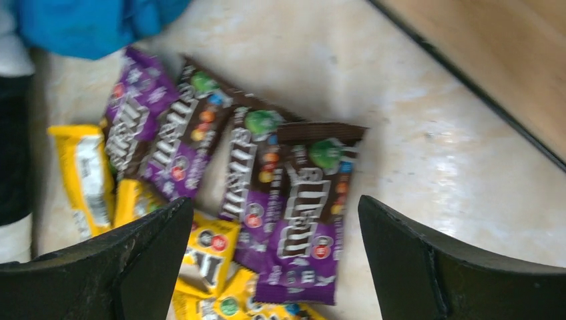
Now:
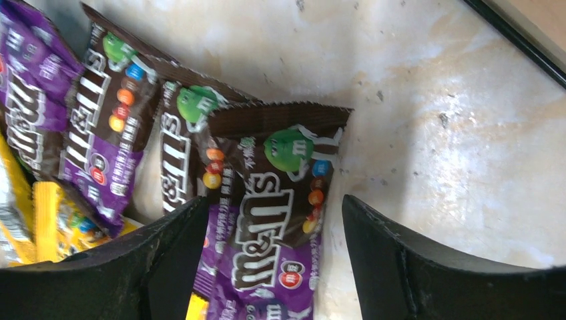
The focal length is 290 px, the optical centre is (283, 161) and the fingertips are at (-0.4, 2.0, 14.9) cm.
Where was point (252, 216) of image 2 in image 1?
[300, 197]
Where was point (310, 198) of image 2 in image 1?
[337, 188]
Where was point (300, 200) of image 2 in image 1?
[332, 188]
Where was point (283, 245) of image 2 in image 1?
[318, 222]
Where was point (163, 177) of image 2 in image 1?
[228, 174]
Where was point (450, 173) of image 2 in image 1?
[434, 173]
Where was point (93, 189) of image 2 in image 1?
[171, 183]
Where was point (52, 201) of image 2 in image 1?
[130, 195]
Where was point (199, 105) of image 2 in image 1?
[264, 122]
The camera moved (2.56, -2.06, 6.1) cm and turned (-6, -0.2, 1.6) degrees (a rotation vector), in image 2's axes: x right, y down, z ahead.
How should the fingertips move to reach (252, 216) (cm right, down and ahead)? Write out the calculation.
In image 1: (300, 197)
Lens distortion: small
Without the rotation = (300, 197) rotated by (6, 0.2, -1.6) degrees = (301, 166)
Shift in y = 166 − 216 = -50 px
Pixels from centre = 166 − 161 = 5 px
Depth = (focal length × move down − pixels from centre × move ahead) ÷ shift = (290 × (-2.06) − 5 × 6.1) ÷ (-50) = (-597.4 − 30.5) ÷ (-50) = -627.9 ÷ (-50) = 12.6 cm
Right of the camera = (x − centre x) × depth ÷ focal length = (252 − 283) × 12.6 ÷ 290 = -1.3 cm
Down from the camera = (y − centre y) × depth ÷ focal length = (216 − 161) × 12.6 ÷ 290 = 2.4 cm
From the fingertips = (right, down, depth) − fingertips = (-1.3, 2.4, 12.6) − (-0.4, 2.0, 14.9) = (-0.9, 0.4, -2.3) cm
Between the fingers? maybe
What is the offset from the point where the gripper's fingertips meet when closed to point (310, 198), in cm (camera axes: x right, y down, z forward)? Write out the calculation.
In image 1: (337, 188)
Lens distortion: small
Without the rotation = (337, 188) rotated by (6, 0.2, -1.6) degrees = (338, 156)
Shift in y = 156 − 198 = -42 px
Pixels from centre = 156 − 161 = -5 px
Depth = (focal length × move down − pixels from centre × move ahead) ÷ shift = (290 × (-2.06) − (-5) × 6.1) ÷ (-42) = (-597.4 − (-30.5)) ÷ (-42) = -566.9 ÷ (-42) = 13.5 cm
Right of the camera = (x − centre x) × depth ÷ focal length = (310 − 283) × 13.5 ÷ 290 = 1.3 cm
Down from the camera = (y − centre y) × depth ÷ focal length = (198 − 161) × 13.5 ÷ 290 = 1.7 cm
From the fingertips = (right, down, depth) − fingertips = (1.3, 1.7, 13.5) − (-0.4, 2.0, 14.9) = (1.7, -0.3, -1.4) cm
Between the fingers? maybe
